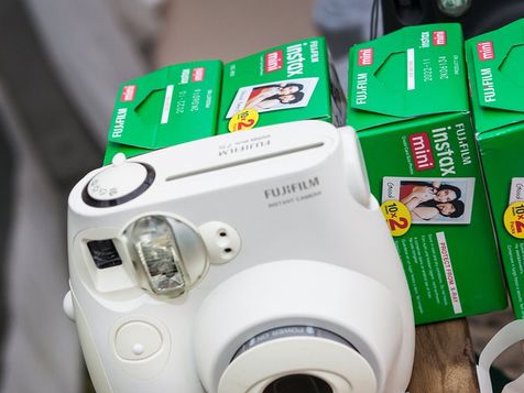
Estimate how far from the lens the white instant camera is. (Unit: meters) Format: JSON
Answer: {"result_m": 0.474}
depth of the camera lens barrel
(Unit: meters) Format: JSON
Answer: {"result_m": 0.473}
